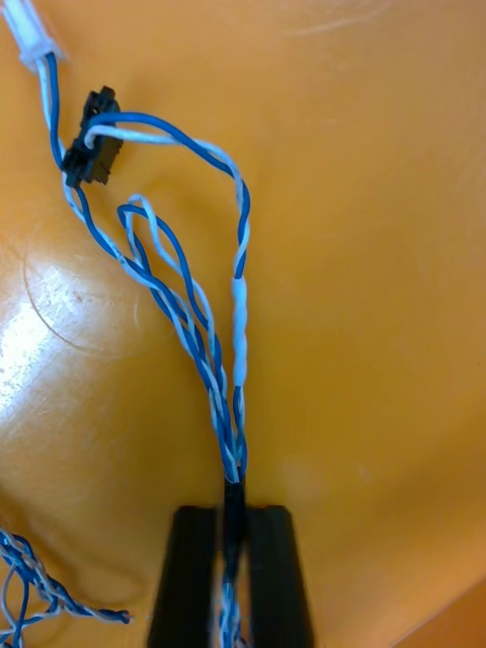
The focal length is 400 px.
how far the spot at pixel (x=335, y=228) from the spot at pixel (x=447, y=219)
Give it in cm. 2.2
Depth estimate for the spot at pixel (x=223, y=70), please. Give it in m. 0.065
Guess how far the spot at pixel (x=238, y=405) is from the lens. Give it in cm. 8.6
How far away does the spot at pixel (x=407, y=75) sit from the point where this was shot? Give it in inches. 2.6
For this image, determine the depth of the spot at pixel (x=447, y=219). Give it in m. 0.076
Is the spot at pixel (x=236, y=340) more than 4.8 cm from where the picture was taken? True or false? True.
